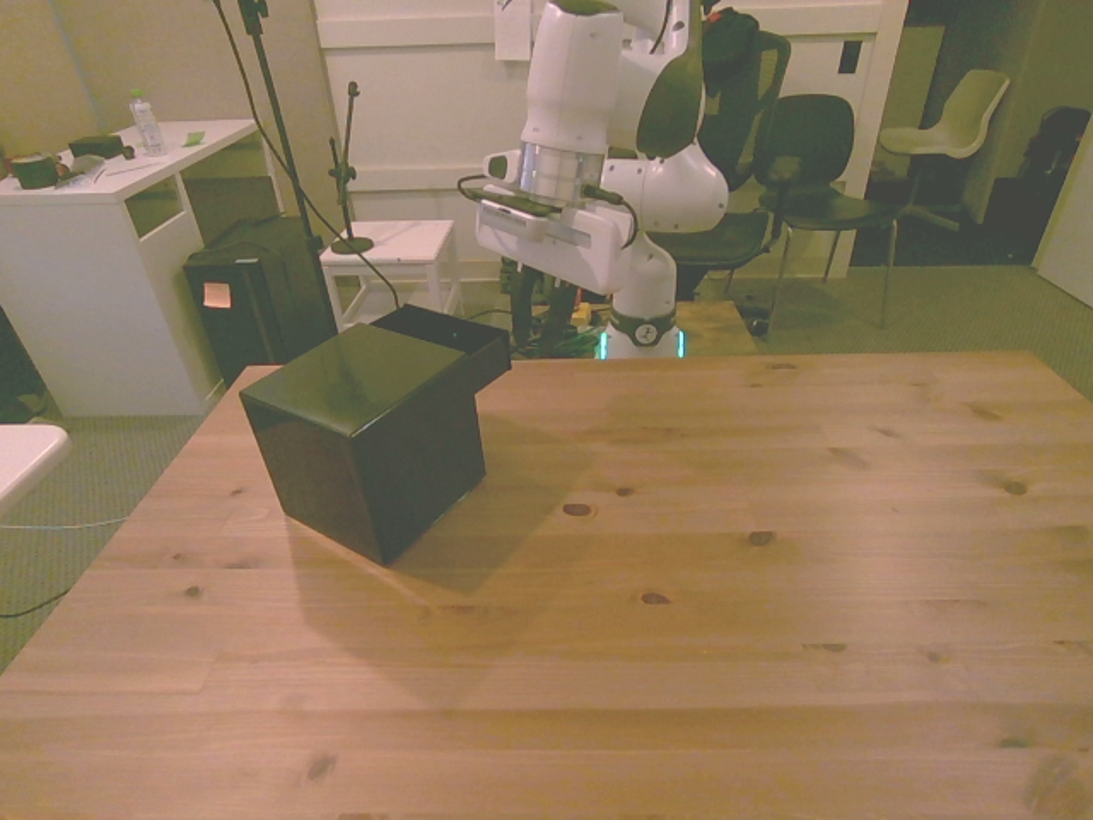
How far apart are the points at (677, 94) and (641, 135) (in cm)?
5.2
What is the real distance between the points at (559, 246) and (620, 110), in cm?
15.3
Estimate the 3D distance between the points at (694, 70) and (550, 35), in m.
0.16
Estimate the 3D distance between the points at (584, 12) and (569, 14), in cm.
1.4
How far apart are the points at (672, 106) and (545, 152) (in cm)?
14.3
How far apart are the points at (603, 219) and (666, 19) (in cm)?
30.0
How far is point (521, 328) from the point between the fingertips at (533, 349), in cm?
2.7
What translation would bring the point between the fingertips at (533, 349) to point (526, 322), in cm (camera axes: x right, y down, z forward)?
-0.8, -3.1, -0.1
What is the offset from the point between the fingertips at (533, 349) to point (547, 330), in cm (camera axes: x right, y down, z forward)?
1.6, -1.7, -3.7
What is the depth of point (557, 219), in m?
0.67
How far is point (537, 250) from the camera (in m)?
0.70
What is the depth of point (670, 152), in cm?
70.8
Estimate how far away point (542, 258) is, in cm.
70.0
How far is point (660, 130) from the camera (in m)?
0.68
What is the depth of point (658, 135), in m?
0.69
